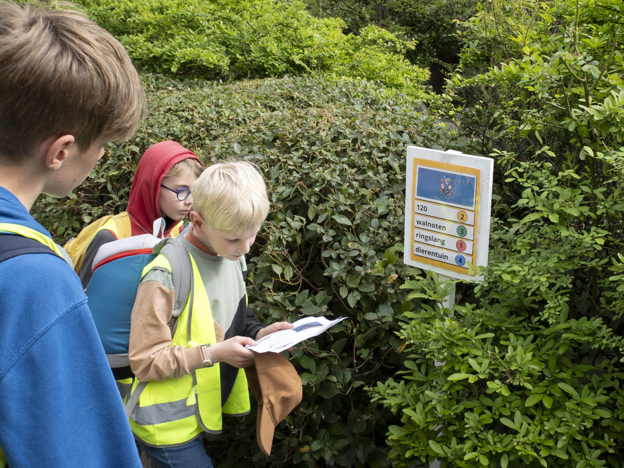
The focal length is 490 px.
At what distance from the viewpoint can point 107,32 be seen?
1238 mm

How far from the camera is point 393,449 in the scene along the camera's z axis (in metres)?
2.08

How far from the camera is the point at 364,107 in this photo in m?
4.04

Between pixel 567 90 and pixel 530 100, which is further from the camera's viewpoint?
pixel 530 100

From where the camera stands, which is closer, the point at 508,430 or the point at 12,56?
the point at 12,56

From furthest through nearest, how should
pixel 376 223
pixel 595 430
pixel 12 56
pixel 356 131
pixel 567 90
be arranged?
pixel 356 131, pixel 376 223, pixel 567 90, pixel 595 430, pixel 12 56

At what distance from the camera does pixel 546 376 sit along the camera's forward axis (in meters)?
1.86

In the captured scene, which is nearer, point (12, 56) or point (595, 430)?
point (12, 56)

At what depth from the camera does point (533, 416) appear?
1.86 meters

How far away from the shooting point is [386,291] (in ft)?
8.03

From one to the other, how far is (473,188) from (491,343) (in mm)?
646

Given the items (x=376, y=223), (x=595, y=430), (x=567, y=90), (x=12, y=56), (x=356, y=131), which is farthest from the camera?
(x=356, y=131)

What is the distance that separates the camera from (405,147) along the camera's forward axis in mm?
3131

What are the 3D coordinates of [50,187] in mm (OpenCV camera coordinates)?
(-616, -110, 1156)

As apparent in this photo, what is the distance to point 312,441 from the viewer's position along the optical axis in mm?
2493

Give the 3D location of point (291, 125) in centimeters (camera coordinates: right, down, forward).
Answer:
(-14, -74, 339)

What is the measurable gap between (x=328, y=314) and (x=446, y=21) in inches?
589

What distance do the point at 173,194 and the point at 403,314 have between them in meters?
1.29

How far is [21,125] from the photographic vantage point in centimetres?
106

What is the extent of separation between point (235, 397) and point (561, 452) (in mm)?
1299

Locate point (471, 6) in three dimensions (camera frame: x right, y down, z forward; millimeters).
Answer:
(4815, -6882, 15008)

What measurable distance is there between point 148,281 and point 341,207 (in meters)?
1.18

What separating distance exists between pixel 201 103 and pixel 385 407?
3454 mm
